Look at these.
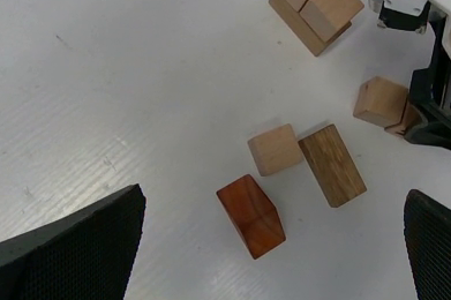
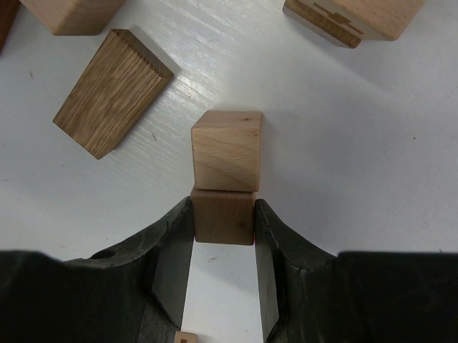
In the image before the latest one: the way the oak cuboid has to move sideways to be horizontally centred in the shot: left.
